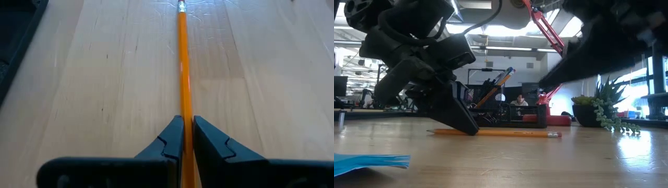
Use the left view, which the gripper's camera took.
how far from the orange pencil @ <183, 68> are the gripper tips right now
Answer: About 3.7 centimetres.
